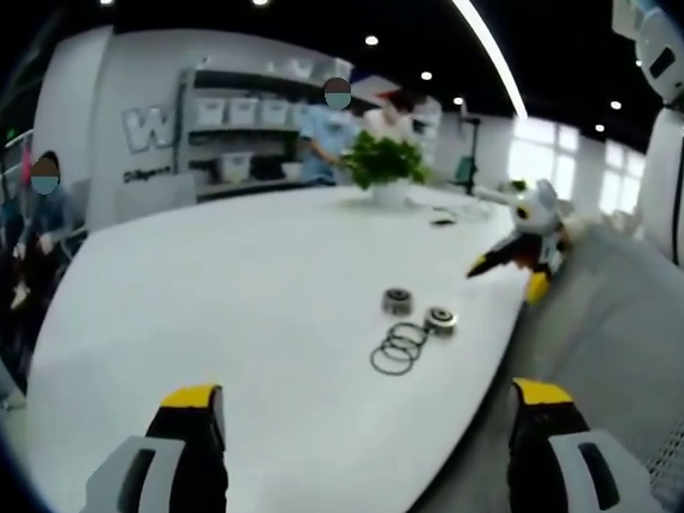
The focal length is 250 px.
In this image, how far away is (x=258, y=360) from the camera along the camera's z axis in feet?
0.756

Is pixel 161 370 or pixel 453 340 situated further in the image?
pixel 453 340

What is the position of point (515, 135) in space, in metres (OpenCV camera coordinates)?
(3.273, -2.422, 3.670)

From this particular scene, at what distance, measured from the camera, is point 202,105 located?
1.607 m

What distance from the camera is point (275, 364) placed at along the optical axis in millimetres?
228

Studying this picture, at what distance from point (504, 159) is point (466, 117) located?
2.932 meters

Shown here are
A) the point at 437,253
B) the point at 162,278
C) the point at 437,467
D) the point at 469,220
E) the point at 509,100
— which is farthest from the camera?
the point at 509,100

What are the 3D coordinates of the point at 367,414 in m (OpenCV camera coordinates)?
(0.019, 0.130, 0.179)

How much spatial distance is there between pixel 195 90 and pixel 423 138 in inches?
143.82

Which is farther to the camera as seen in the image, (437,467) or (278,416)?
(278,416)

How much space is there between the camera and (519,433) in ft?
0.188

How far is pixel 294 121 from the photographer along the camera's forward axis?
2201 millimetres

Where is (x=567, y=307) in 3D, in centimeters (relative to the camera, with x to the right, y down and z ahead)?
(28.6, 6.1, 22.4)

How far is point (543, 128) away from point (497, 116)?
3.287 feet

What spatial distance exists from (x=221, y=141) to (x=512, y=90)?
13.415 ft

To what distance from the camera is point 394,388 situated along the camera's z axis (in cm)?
20.6

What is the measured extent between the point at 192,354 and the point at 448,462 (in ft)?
0.873

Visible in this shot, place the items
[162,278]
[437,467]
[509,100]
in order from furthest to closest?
[509,100], [162,278], [437,467]

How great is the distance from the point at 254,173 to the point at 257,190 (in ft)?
1.107

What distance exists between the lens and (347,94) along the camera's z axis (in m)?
2.508

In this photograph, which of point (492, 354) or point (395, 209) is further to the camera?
point (395, 209)

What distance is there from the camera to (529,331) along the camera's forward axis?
0.287m

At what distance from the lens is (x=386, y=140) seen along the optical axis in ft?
2.976
